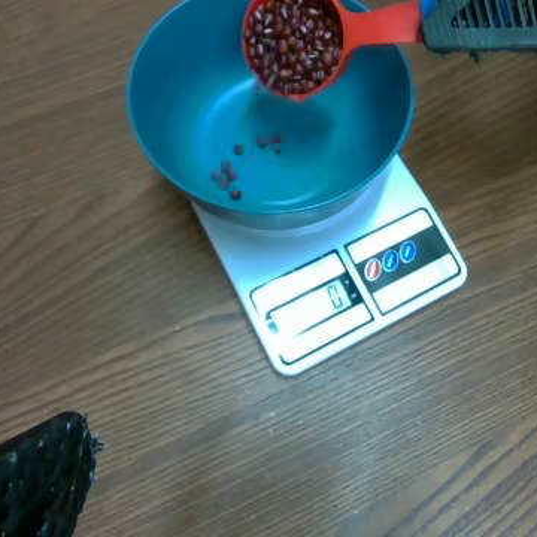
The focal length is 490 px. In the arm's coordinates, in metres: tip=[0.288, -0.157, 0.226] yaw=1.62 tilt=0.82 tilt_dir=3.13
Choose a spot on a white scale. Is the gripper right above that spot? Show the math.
White scale: at (351, 291)
Where the gripper would land: (304, 451)
Offset right in the image ≈ 0.029 m
Offset up in the image ≈ 0.103 m
Image right, in the arm's axes = (cos(yaw), sin(yaw)) = (cos(1.62), sin(1.62)) = (-0.049, 0.999)
Image up, in the arm's axes = (-sin(yaw), cos(yaw)) = (-0.999, -0.049)
Move = offset right × image right + offset up × image up = 0.029 × (-0.049, 0.999) + 0.103 × (-0.999, -0.049) = (-0.104, 0.024) m
New position = tip + move = (0.288, -0.157) + (-0.104, 0.024) = (0.184, -0.133) m
Distance to move = √((-0.104)² + 0.024²) = 0.107 m
Lined up (within 0.02 m)? 0.107 ≥ 0.02, so no
